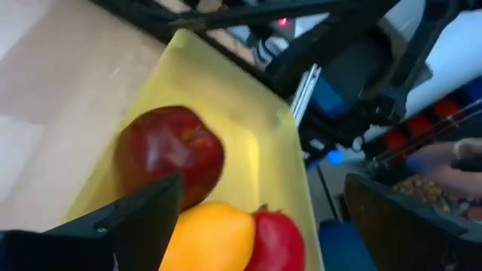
Operator: Toward which side of the picture must the yellow-orange fruit at (215, 237) be pushed to come into line with the gripper?
Robot: right
Operator: which direction does the red fruit at (278, 241) need to be dragged to reach the dark red apple, right or left?
Robot: left
Operator: On the screen, which way vertically is the dark red apple from the red fruit at (278, 241)? Up or down?
Robot: up
Operator: Does the yellow-orange fruit at (215, 237) need to move down or up in the image so that it reaches the dark red apple?
Robot: up
Operator: Would a 9 cm forward shift leave the gripper's fingertips beyond the red fruit at (278, 241)? (Y/N)
Robot: Y
